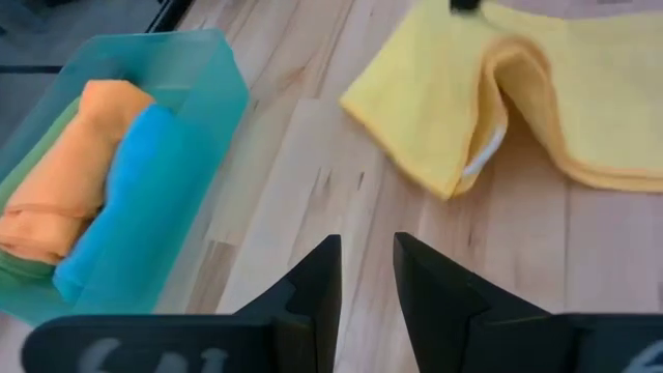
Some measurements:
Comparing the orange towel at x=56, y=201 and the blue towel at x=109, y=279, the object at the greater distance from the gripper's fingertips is the orange towel.
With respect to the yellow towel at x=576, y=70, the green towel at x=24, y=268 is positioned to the left in the frame.
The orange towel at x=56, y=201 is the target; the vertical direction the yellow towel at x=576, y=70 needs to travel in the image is down.
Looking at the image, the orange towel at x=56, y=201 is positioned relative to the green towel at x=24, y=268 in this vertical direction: up.
